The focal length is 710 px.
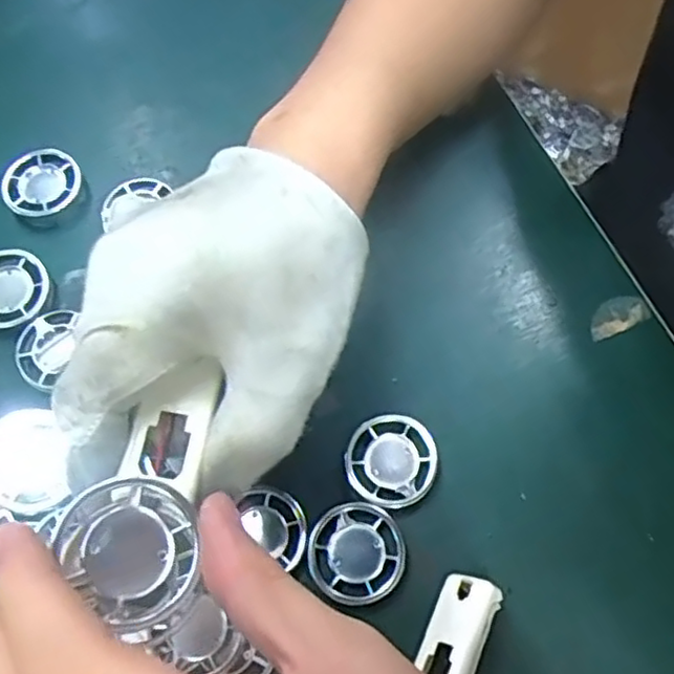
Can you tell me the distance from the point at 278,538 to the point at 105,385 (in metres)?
0.125

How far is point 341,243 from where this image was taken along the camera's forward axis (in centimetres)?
23.2

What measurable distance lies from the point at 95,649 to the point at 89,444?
0.068 meters

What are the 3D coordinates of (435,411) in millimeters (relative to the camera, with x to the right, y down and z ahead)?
(45, 33, 320)

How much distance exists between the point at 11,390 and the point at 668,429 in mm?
292

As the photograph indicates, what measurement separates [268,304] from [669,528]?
0.672 ft

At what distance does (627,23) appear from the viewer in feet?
3.833

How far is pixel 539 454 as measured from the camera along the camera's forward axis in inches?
12.32

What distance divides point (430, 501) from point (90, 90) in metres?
0.293

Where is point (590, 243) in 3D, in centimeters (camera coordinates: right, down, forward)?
(12.8, -4.7, 35.2)

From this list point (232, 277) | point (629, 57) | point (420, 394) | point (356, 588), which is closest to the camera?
point (232, 277)

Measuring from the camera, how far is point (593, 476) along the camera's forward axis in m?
0.309

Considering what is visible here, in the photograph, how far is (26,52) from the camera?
0.408 metres

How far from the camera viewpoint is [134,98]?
397 mm

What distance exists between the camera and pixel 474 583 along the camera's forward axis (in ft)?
0.909

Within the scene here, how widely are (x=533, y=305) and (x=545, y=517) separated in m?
0.098

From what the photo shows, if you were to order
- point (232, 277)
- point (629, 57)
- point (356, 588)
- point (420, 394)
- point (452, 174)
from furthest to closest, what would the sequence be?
point (629, 57), point (452, 174), point (420, 394), point (356, 588), point (232, 277)

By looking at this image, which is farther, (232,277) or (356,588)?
(356,588)

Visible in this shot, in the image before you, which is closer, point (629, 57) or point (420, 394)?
point (420, 394)

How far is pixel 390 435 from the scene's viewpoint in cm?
30.6

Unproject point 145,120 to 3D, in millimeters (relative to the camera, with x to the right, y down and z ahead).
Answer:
(-106, -120, 386)

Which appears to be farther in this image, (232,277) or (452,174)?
(452,174)

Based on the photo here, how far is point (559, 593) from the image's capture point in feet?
0.957
